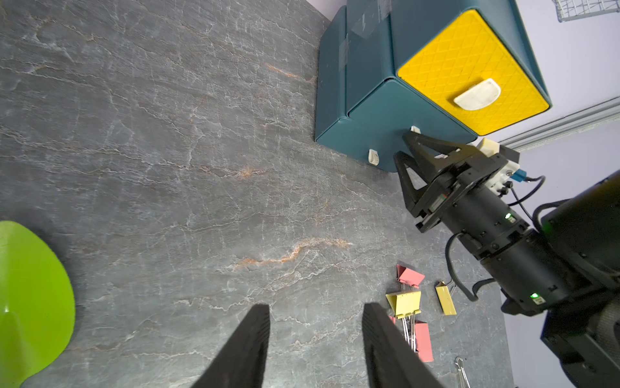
From the fingertips, the distance to the yellow top drawer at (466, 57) comes to 0.234 metres.
